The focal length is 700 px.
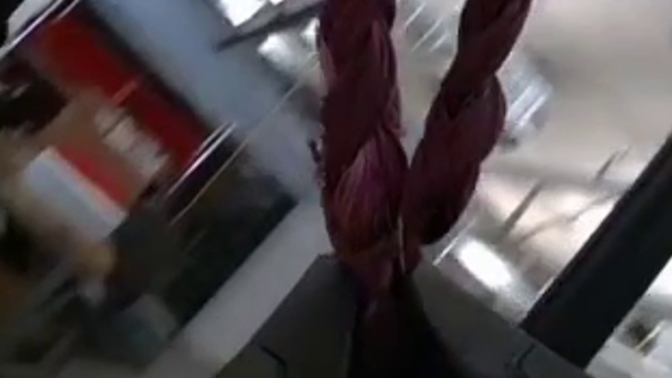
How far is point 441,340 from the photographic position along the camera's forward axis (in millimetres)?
77

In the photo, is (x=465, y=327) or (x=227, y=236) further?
(x=227, y=236)

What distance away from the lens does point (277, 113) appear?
4535 millimetres

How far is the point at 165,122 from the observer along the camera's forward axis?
404.4 cm

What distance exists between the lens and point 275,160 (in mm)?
4574

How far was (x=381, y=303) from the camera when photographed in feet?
0.317

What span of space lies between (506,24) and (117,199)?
2.411 m

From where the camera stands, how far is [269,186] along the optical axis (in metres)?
4.581

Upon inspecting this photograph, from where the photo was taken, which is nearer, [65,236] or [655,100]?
[65,236]

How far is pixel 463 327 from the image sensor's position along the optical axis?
0.263ft

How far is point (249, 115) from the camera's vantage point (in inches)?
173.59

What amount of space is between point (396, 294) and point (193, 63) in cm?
424.4

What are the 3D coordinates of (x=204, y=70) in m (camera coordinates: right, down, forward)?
(-0.807, -0.725, 4.219)

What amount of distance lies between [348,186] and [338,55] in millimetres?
18

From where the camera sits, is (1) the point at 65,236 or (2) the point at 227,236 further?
(2) the point at 227,236

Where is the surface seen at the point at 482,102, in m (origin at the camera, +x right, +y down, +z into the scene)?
(0.020, -0.012, 0.095)

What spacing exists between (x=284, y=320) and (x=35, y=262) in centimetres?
218.7

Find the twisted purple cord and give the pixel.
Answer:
(372,266)
